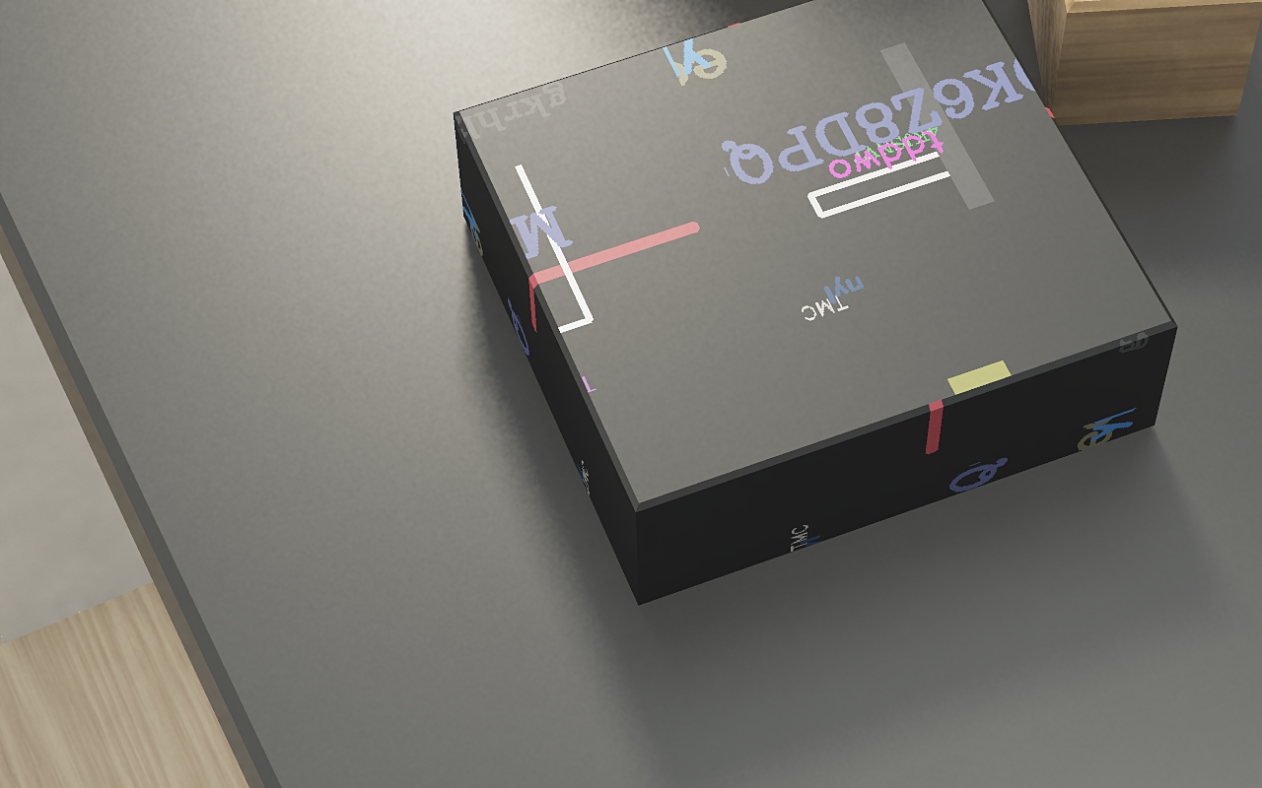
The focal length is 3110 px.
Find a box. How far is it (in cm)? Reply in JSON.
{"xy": [806, 279], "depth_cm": 45.6}
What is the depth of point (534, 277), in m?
0.457
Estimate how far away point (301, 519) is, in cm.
46.8
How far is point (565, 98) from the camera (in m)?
0.475
